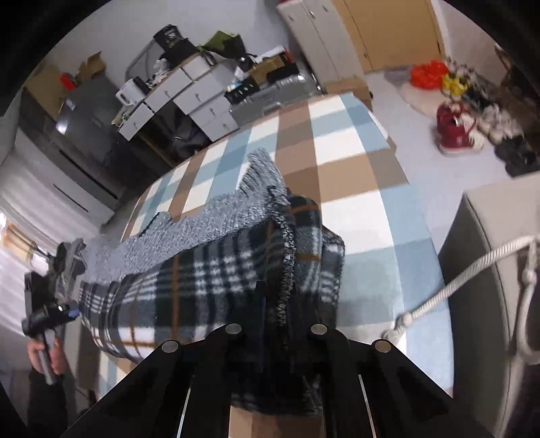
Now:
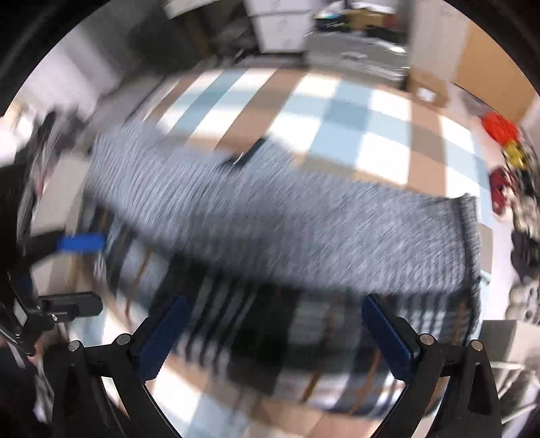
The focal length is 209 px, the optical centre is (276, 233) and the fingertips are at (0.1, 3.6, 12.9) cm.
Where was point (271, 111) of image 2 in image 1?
[189, 187]
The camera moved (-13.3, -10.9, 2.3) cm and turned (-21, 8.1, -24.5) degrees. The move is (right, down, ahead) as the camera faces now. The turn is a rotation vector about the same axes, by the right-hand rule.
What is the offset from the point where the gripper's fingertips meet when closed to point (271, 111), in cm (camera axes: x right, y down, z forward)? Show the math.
In image 1: (189, 187)
Lens distortion: too large to triangulate
Depth by eye ≈ 26.6 cm
Right of the camera ≈ -0.7 cm
Down from the camera ≈ -17.8 cm
Offset = (right, down, depth) - fingertips = (-0.7, -17.8, 26.6) - (0.1, 3.6, 12.9) = (-0.8, -21.4, 13.7) cm
Would the fingertips close on that exact spot? no
